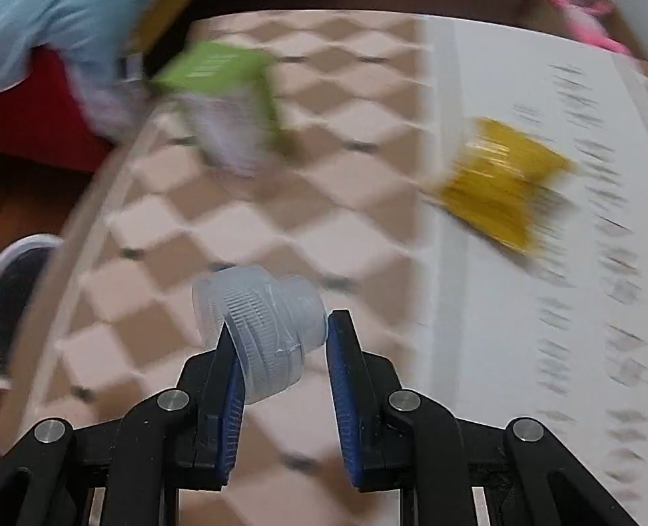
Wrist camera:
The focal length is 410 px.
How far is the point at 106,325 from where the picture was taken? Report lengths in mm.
278
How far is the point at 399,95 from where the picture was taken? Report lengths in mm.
345
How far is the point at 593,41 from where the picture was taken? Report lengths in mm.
738
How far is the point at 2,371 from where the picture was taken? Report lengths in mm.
469
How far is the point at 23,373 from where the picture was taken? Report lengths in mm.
264
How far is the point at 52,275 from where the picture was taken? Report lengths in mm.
303
